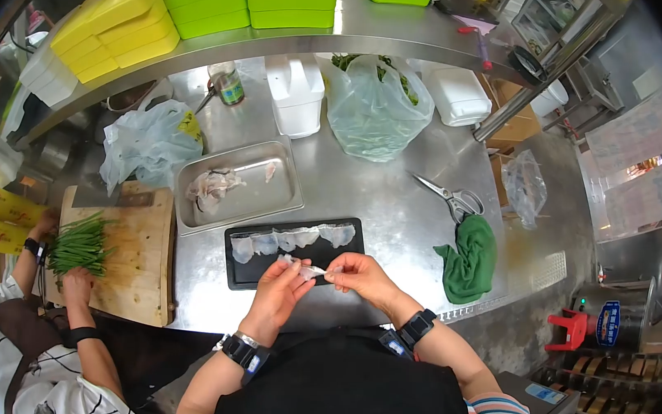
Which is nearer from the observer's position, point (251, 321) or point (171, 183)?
point (251, 321)

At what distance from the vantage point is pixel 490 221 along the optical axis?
22.00 inches

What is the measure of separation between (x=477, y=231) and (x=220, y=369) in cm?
59.8

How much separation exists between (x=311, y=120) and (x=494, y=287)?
0.591 meters

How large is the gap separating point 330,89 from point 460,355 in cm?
56.0

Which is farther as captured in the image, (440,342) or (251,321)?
(251,321)

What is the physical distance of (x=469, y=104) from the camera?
0.522 metres

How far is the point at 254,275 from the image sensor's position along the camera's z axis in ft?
1.533

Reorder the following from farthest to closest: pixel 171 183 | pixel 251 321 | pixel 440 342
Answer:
pixel 171 183 → pixel 251 321 → pixel 440 342

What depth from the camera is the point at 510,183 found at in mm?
976

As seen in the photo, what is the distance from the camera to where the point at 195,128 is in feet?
1.635

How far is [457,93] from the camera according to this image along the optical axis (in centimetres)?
52.9

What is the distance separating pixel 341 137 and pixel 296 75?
0.214 m

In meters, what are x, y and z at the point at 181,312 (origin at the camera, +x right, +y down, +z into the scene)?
(-0.330, 0.230, 0.449)

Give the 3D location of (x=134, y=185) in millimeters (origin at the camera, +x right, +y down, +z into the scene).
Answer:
(-472, -59, 468)

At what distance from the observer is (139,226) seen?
1.503ft

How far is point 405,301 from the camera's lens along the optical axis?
0.364 m

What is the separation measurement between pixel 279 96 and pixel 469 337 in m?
1.577

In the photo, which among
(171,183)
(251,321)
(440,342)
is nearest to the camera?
(440,342)

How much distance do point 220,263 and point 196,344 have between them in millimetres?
267

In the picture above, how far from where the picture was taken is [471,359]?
0.924 feet

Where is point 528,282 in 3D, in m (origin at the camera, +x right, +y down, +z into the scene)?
(1.332, 0.489, 1.253)
